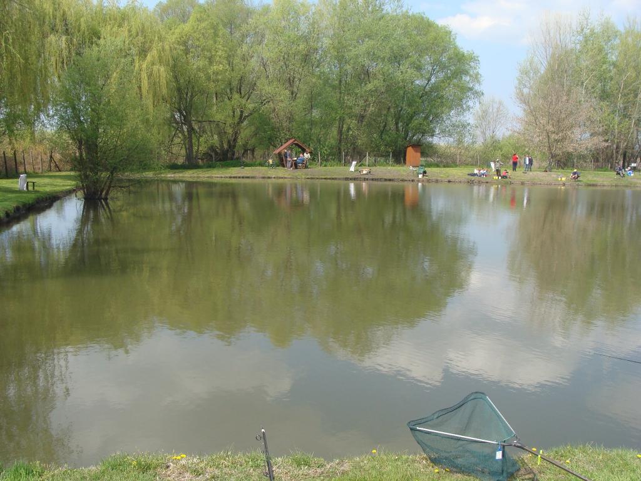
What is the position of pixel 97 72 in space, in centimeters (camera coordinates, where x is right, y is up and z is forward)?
(-851, 643, 2031)

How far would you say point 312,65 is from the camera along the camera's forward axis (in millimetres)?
45094

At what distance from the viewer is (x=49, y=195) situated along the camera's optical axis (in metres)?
22.7

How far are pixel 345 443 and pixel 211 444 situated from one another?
1.18 meters

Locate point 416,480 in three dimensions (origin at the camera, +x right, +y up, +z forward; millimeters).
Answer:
(695, -1737, 3844)

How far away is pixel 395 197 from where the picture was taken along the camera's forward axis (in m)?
26.7

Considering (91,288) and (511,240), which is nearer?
(91,288)

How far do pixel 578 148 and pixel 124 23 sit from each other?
33.3m

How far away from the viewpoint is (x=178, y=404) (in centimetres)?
541

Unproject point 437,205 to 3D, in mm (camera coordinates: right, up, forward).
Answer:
(5125, 1553, 23328)

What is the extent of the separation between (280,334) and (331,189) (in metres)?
24.5

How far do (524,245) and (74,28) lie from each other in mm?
27215

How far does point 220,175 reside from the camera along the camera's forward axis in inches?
1639

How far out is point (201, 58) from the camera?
40.8 meters

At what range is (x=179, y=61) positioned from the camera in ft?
128

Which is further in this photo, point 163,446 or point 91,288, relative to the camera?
point 91,288

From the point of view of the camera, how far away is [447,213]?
67.1 feet

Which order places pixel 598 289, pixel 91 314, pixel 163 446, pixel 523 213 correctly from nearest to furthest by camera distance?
pixel 163 446 < pixel 91 314 < pixel 598 289 < pixel 523 213

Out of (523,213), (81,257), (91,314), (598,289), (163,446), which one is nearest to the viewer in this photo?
(163,446)

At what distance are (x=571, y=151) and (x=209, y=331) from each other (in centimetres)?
4043

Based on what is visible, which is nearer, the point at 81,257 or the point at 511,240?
the point at 81,257

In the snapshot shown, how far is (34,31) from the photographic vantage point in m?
18.4

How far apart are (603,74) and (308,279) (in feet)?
150
